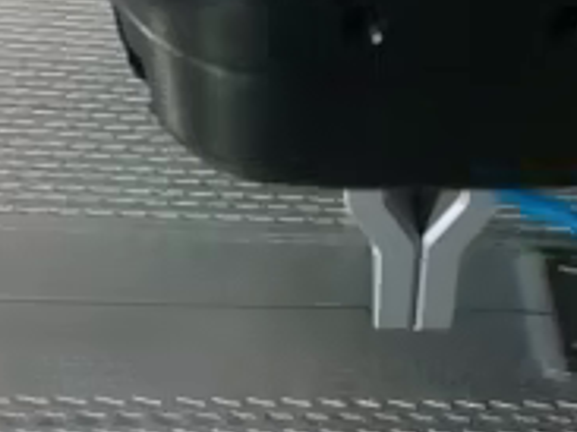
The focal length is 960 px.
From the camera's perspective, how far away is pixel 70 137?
2.163 feet

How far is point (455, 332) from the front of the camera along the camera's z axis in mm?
574

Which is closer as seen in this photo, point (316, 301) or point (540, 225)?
point (316, 301)

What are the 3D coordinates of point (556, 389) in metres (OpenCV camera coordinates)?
(0.157, 0.102, 0.550)

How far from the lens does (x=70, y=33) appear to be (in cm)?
73.4

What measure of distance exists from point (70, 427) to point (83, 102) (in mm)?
260

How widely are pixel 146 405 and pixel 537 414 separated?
8.68 inches

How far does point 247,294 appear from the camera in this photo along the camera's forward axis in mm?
578

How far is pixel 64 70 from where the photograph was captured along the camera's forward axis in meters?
0.70

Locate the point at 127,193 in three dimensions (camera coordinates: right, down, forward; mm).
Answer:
(-104, -14, 627)

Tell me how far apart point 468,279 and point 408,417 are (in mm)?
115

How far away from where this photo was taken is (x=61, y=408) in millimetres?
516

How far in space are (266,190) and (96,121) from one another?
13.0cm

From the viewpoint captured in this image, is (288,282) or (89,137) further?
(89,137)

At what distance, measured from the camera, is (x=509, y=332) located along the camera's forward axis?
57.6cm

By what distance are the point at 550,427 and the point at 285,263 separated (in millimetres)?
187

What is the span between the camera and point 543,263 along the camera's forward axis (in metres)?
0.61

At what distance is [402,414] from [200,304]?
5.37 inches

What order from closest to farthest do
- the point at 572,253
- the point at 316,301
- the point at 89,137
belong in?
1. the point at 316,301
2. the point at 572,253
3. the point at 89,137

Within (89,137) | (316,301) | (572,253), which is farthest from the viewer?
(89,137)

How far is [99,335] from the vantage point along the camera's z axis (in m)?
0.55

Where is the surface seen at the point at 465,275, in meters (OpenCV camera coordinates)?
(0.113, 0.038, 0.605)
